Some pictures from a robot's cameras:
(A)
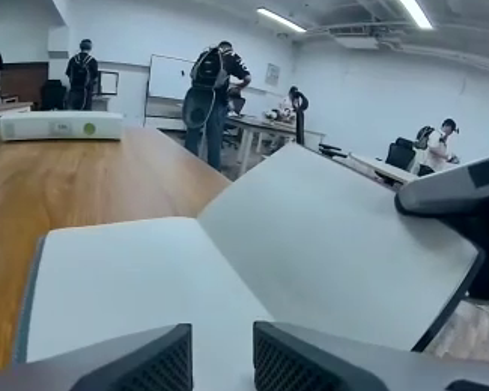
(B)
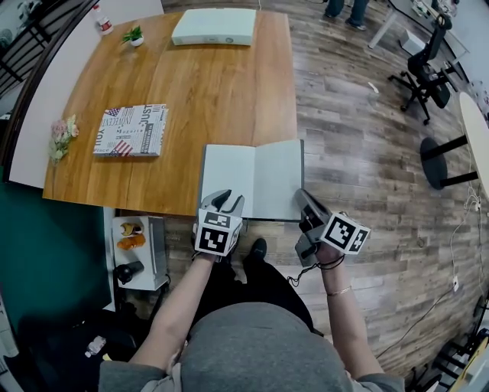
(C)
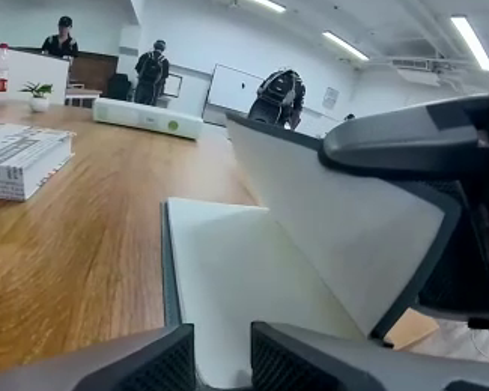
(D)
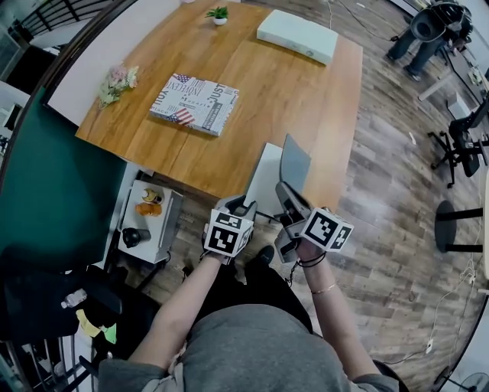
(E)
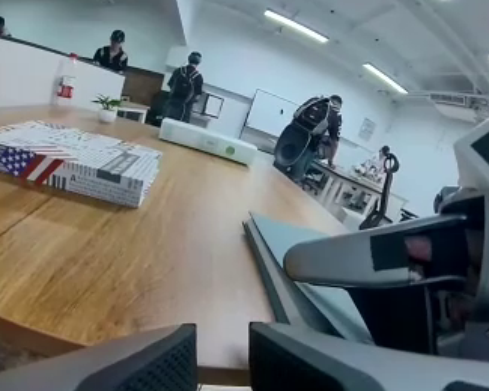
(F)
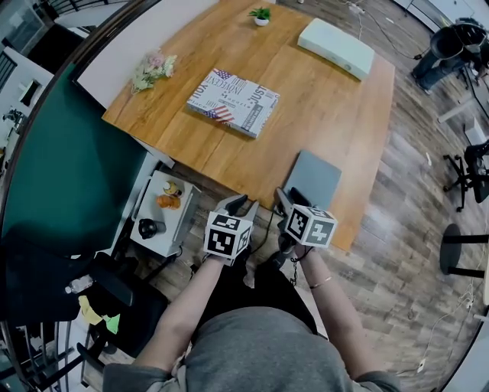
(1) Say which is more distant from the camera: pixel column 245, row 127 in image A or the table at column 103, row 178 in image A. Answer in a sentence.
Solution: Pixel column 245, row 127 in image A is further.
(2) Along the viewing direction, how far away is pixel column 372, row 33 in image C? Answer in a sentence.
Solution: It's roughly 3.98 m from the lens.
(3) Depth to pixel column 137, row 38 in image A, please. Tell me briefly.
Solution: Estimated at 3.71 m.
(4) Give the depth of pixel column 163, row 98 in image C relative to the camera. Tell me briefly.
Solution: Somewhere near 4.38 m.
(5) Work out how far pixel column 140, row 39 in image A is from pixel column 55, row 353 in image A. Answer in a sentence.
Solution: It comes to 5.21 m.
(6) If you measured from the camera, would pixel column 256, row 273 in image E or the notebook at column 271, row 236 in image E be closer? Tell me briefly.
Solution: Pixel column 256, row 273 in image E, it seems.
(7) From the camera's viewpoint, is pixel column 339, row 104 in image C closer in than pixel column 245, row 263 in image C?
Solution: nope
